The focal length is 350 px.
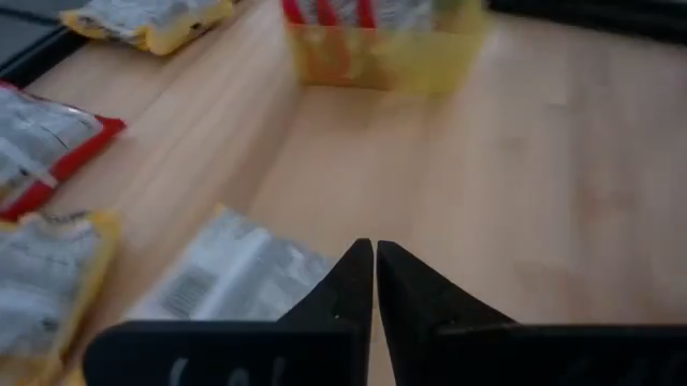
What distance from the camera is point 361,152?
0.309 meters

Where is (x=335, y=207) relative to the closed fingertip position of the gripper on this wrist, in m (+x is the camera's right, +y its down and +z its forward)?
(-0.018, -0.010, 0.167)

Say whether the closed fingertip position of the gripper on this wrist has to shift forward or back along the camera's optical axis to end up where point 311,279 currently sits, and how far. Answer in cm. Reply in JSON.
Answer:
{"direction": "forward", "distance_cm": 10.1}

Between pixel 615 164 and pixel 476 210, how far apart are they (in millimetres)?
149

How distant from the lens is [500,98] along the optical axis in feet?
1.176

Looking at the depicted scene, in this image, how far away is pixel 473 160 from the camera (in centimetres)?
30.9

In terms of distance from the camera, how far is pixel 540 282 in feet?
0.811

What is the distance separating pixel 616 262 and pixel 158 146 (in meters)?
0.384

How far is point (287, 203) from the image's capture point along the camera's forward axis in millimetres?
277

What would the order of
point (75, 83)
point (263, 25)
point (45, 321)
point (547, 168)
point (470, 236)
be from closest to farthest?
point (45, 321)
point (470, 236)
point (547, 168)
point (75, 83)
point (263, 25)

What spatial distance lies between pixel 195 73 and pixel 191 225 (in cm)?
18.8

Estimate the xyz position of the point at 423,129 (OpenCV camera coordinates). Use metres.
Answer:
(0.073, -0.063, 0.328)

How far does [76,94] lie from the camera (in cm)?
34.0

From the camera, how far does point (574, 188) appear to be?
0.296m

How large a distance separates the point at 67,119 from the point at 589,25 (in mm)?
583

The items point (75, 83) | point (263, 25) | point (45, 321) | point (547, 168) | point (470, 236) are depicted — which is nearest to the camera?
point (45, 321)

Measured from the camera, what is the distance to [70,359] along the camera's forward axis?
8.21 inches

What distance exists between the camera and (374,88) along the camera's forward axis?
35.8 cm

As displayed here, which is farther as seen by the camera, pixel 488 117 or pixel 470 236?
pixel 488 117

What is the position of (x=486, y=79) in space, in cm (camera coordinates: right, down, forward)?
(15.2, -12.6, 37.4)

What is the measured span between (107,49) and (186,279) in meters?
0.325

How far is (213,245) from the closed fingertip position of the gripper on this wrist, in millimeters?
141

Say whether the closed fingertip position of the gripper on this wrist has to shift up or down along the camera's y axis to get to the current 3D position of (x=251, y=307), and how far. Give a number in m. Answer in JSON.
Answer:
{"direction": "down", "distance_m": 0.044}

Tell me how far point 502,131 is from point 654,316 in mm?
184

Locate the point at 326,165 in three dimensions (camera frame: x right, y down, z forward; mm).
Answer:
(-16, -26, 300)

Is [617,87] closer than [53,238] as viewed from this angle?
No

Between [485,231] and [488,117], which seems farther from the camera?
[488,117]
